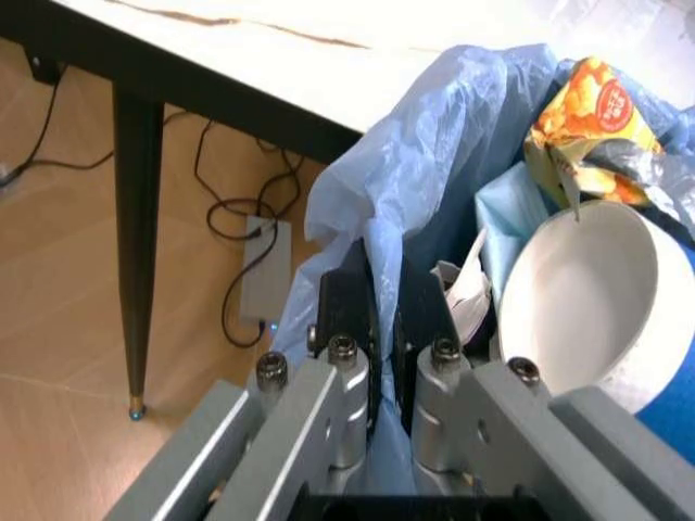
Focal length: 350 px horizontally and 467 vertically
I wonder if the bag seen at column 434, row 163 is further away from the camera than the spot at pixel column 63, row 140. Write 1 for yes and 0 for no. 0
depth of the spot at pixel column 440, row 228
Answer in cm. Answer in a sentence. The camera is separated from the spot at pixel column 440, row 228 by 16.3 centimetres.
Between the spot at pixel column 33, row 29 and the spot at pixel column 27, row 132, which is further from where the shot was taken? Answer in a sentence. For the spot at pixel column 27, row 132 versus the spot at pixel column 33, row 29, the deeper object is the spot at pixel column 27, row 132.
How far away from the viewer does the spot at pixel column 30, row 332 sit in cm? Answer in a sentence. The distance between the lens and the spot at pixel column 30, row 332 is 80.0 centimetres.
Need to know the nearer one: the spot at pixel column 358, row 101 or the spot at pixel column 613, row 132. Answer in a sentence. From the camera's viewpoint, the closer of the spot at pixel column 358, row 101 and the spot at pixel column 613, row 132 is the spot at pixel column 613, row 132.
